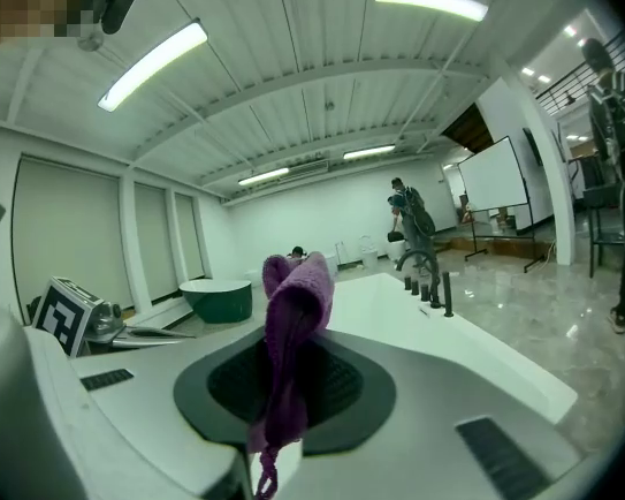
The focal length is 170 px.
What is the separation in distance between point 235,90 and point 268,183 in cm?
297.6

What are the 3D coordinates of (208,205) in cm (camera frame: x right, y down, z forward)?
(-258.5, -110.3, 385.1)

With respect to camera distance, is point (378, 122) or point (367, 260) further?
point (367, 260)

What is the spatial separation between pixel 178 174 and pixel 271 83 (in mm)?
2532

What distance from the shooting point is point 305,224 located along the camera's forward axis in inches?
183.03

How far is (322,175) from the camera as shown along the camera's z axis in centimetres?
426.7

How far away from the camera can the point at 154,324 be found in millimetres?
1898

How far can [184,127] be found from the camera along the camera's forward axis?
5.076 feet

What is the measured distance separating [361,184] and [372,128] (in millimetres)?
1661

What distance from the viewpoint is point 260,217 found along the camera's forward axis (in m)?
4.706

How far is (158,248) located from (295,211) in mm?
3330

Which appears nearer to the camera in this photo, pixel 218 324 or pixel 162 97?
pixel 162 97

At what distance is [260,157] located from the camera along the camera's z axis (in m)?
3.158

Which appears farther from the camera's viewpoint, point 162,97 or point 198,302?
point 198,302

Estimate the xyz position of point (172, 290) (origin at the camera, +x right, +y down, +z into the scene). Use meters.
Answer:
(-2.525, 0.791, 2.579)

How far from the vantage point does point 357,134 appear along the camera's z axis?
3013 millimetres

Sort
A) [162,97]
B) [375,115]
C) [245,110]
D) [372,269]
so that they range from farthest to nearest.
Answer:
[372,269] → [375,115] → [245,110] → [162,97]

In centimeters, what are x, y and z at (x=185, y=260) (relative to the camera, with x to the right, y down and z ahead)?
(-261.5, 26.1, 310.0)

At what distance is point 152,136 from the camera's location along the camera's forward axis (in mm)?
1548

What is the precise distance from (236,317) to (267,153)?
3.062 m

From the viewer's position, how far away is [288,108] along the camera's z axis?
2.036 metres

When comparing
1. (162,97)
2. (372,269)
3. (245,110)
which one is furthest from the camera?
(372,269)

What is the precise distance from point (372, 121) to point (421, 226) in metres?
2.083
